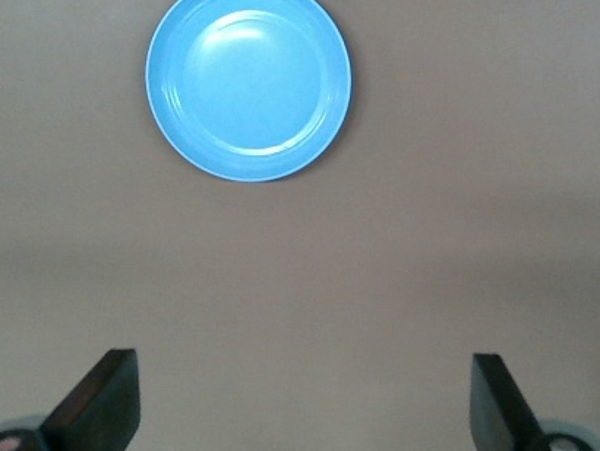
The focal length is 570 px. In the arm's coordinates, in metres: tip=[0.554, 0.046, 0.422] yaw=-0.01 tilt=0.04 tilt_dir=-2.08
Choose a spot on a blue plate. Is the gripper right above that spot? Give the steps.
Blue plate: at (248, 66)
Where the gripper would land: (340, 158)
Gap right in the image ≈ -0.090 m
Gap up in the image ≈ 0.093 m
Image right, in the arm's axes = (cos(yaw), sin(yaw)) = (cos(-0.01), sin(-0.01)) = (1.000, -0.010)
Image up, in the arm's axes = (-sin(yaw), cos(yaw)) = (0.010, 1.000)
Move = gap right × image right + gap up × image up = -0.090 × (1.000, -0.010) + 0.093 × (0.010, 1.000) = (-0.089, 0.094) m
Goal = tip + move = (0.554, 0.046) + (-0.089, 0.094) = (0.465, 0.140) m
Distance to move = √((-0.089)² + 0.094²) = 0.129 m
Lined up (within 0.02 m)? 0.129 ≥ 0.02, so no
